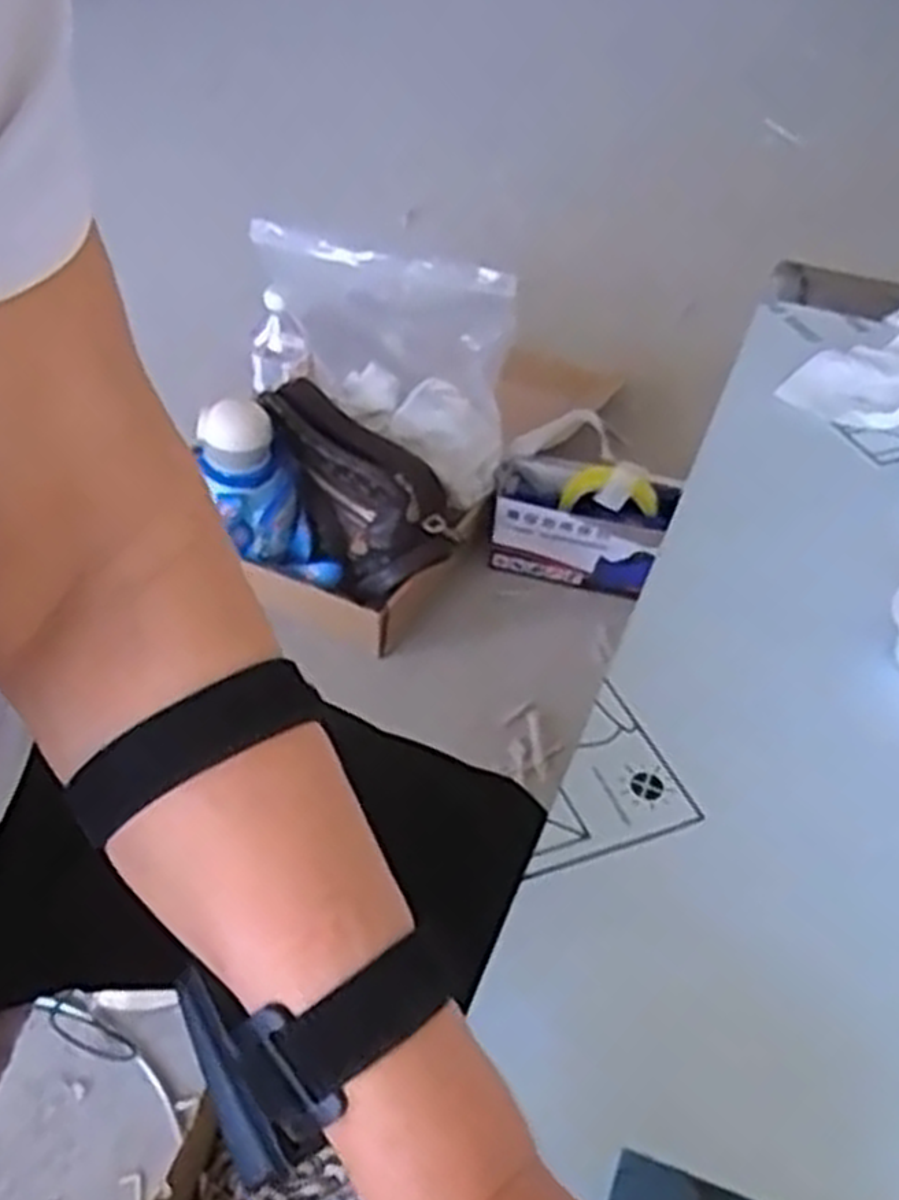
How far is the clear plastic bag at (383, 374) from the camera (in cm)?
117.2
